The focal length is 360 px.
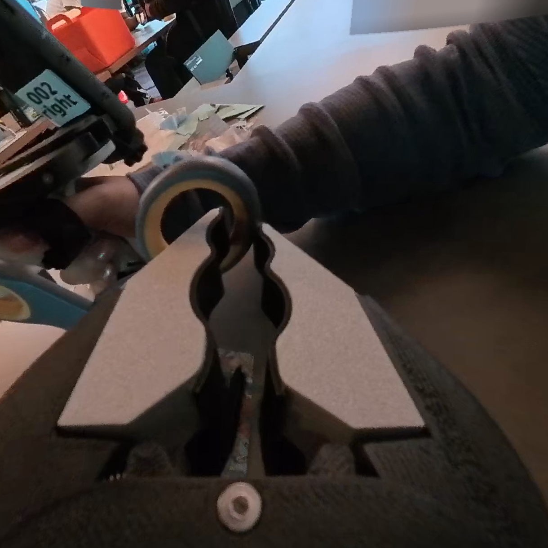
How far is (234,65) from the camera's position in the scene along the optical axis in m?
1.142

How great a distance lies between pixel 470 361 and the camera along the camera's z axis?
202 millimetres

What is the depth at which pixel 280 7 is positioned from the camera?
1269mm

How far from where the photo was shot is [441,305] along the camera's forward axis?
228 millimetres

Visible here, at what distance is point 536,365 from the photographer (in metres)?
0.192

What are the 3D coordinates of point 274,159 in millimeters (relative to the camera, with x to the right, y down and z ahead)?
(-2, -79, 245)

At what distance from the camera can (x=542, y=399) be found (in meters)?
0.182

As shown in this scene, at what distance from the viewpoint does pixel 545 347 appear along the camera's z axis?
0.644ft

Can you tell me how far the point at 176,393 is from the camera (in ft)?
0.225

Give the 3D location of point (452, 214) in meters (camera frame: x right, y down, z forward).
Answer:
(0.127, -0.044, 0.273)

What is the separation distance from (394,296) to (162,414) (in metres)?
0.201

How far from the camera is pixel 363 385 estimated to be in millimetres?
74

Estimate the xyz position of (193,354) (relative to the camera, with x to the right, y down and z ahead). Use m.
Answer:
(-0.018, 0.017, 0.077)

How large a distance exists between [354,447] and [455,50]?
0.277m
